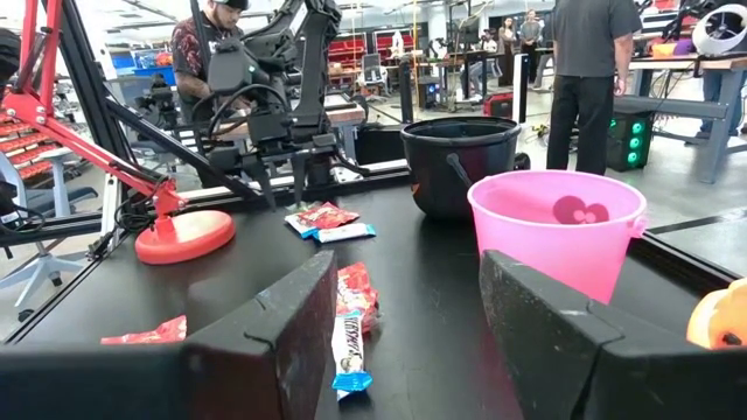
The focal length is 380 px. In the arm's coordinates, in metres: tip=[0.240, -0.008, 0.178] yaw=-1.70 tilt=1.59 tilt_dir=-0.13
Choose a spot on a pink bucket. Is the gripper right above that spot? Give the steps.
Pink bucket: pixel (558, 228)
Spot straight below the gripper: below the image
Gap right in the image ≈ 0.121 m
Gap up in the image ≈ 0.164 m
Image right, in the arm's axes = (cos(yaw), sin(yaw)) = (cos(-1.70), sin(-1.70)) = (-0.129, -0.992)
Image up, in the arm's axes = (-sin(yaw), cos(yaw)) = (0.992, -0.129)
Move = gap right × image right + gap up × image up = 0.121 × (-0.129, -0.992) + 0.164 × (0.992, -0.129) = (0.147, -0.141) m
Goal = tip + move = (0.240, -0.008) + (0.147, -0.141) = (0.387, -0.149) m
Length of the move = √(0.147² + (-0.141)²) = 0.204 m
Lined up (within 0.02 m)? 0.204 ≥ 0.02, so no
